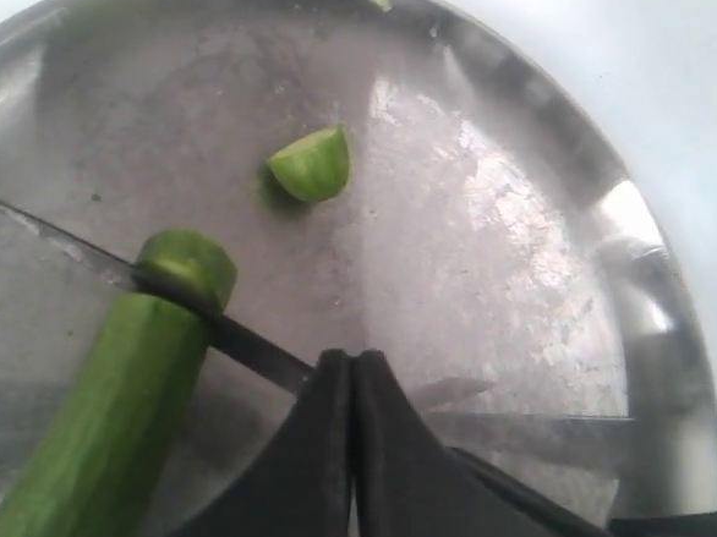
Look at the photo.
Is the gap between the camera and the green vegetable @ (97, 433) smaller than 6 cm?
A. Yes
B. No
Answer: B
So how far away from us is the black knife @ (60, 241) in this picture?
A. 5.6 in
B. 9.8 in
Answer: A
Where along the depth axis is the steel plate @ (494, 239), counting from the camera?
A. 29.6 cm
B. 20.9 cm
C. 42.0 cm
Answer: B
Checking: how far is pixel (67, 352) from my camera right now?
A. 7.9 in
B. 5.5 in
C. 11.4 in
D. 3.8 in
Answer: B
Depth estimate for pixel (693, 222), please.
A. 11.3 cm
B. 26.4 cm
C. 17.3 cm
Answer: B
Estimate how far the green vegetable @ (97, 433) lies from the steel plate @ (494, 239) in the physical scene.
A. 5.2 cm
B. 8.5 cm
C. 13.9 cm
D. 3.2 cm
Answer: C
